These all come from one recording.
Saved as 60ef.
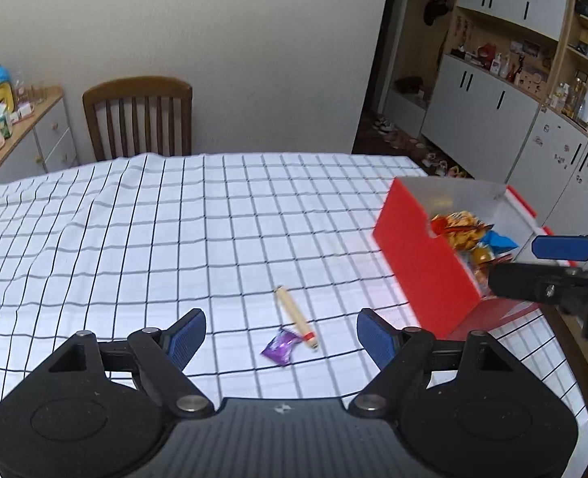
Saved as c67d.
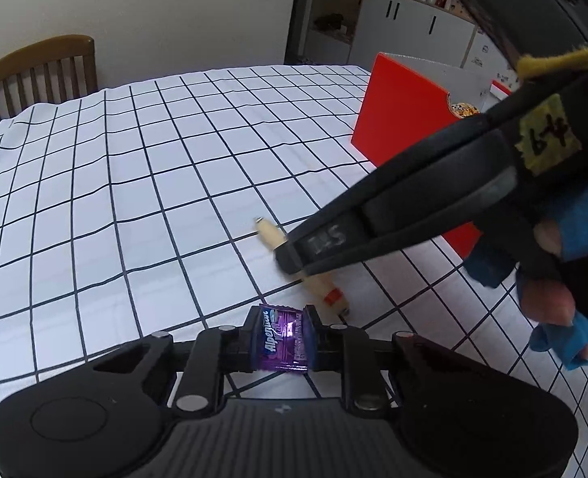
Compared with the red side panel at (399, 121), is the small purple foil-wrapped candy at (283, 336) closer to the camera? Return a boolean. true
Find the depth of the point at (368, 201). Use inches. 2.8 inches
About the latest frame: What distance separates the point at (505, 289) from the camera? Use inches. 8.6 inches
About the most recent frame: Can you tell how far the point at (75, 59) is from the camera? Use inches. 24.0 inches
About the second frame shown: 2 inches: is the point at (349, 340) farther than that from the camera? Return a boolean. true
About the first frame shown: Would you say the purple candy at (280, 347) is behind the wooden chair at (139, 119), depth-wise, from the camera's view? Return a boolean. false
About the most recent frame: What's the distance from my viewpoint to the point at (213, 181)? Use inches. 9.5 inches
